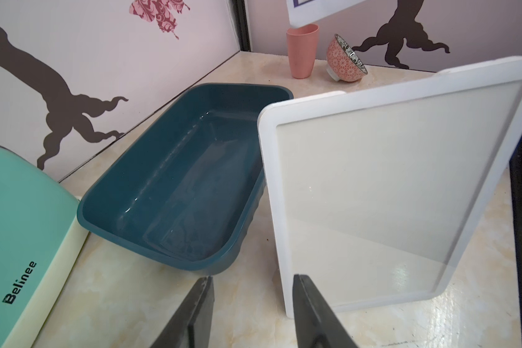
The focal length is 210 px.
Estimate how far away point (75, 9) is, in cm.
41.6
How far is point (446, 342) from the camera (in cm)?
20.2
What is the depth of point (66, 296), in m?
0.281
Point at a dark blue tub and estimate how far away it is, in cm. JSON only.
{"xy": [172, 202], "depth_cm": 35.8}
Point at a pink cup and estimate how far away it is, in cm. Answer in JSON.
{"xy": [302, 37], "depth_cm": 48.5}
